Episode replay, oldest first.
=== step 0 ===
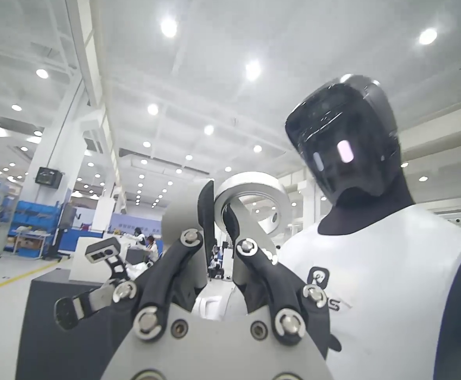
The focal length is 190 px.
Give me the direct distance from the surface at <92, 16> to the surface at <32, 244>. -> ~6.13 metres
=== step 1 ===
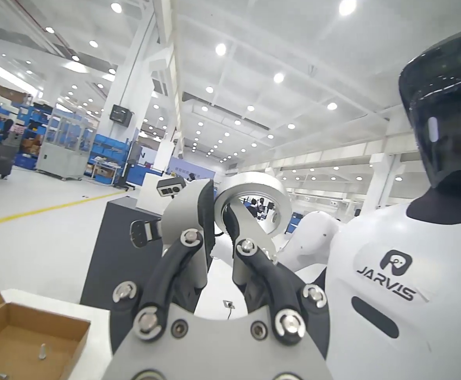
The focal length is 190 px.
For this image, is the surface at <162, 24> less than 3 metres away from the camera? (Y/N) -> N
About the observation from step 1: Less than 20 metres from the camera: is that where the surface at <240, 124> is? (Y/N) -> Y
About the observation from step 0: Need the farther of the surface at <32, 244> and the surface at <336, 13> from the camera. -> The surface at <32, 244>
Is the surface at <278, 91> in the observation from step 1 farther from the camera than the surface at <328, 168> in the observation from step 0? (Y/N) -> Y
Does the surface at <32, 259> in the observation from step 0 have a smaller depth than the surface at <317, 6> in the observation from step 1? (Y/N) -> N
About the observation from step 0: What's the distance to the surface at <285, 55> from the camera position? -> ~4.34 metres
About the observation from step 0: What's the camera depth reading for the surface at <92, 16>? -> ~3.84 metres
